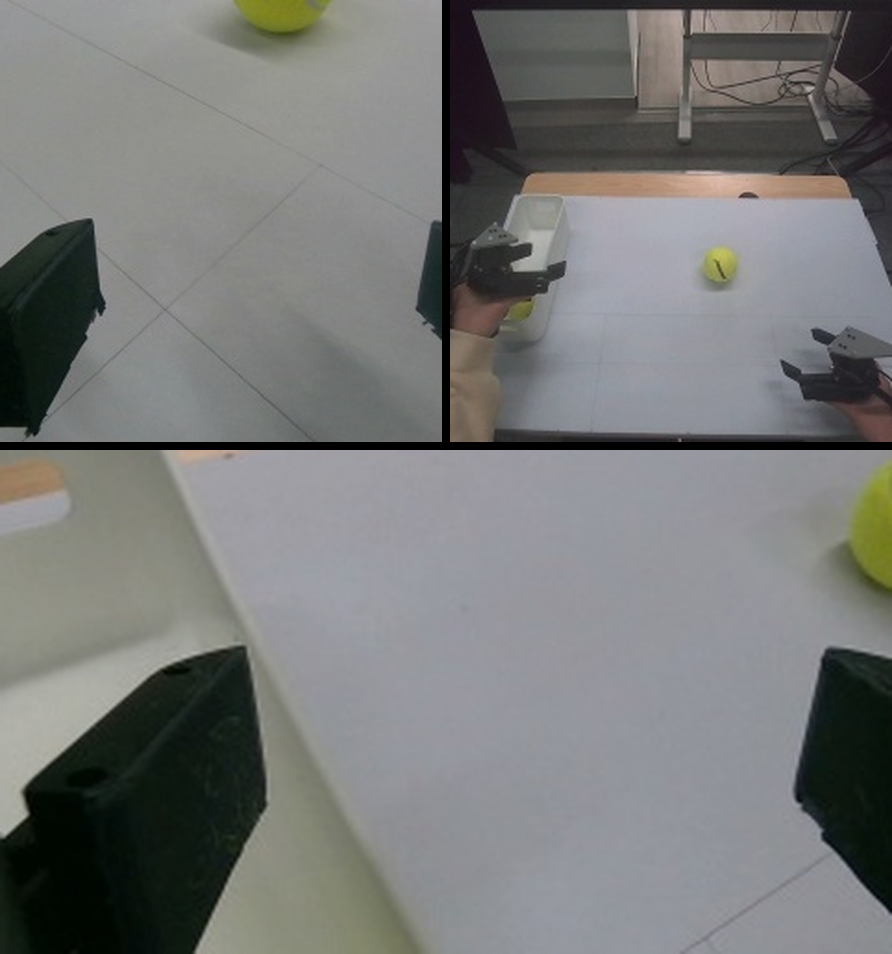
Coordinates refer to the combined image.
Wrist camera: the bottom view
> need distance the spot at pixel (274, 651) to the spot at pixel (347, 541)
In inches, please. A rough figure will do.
3 in
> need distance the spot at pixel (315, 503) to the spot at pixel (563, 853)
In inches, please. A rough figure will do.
8 in
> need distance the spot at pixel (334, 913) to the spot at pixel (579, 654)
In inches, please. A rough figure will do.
6 in
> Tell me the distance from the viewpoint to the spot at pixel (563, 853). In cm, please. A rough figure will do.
23 cm
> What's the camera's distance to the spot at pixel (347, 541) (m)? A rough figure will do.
0.32 m
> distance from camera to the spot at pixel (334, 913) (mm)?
205 mm
